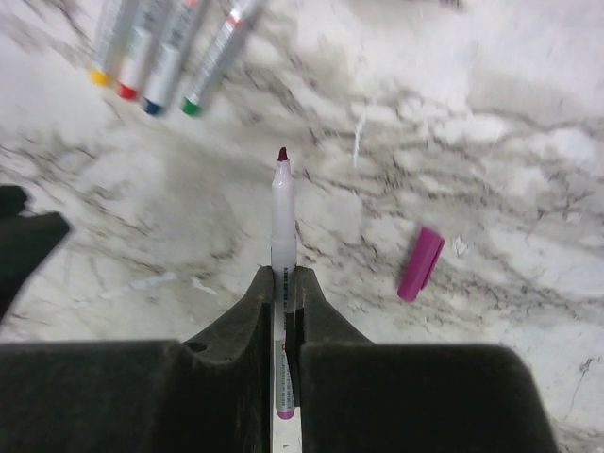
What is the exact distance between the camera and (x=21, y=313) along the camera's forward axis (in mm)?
275

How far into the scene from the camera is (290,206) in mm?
130

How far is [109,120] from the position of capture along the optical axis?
0.219m

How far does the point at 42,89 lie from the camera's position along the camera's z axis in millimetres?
222

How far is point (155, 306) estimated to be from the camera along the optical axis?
25.0 cm

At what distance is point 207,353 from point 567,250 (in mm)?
198

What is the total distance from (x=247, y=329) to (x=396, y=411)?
5.8 centimetres

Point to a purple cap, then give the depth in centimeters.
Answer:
[420,261], 19.7 centimeters

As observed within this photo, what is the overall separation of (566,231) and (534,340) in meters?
0.064

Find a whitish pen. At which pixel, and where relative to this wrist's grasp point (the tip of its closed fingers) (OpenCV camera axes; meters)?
[282,211], offset (-0.001, -0.024, -0.019)

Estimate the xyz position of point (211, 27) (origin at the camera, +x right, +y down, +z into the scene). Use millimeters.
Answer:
(-48, -105, 193)

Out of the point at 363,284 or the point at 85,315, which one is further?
the point at 85,315

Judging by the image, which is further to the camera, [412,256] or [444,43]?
[412,256]

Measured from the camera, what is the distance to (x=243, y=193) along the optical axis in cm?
21.6

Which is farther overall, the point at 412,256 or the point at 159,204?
the point at 159,204

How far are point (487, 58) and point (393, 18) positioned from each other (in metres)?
0.049

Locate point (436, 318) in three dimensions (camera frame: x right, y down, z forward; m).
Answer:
(0.077, 0.052, 0.214)

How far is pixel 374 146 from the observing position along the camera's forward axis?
0.195 meters

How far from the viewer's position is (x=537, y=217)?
0.189 metres
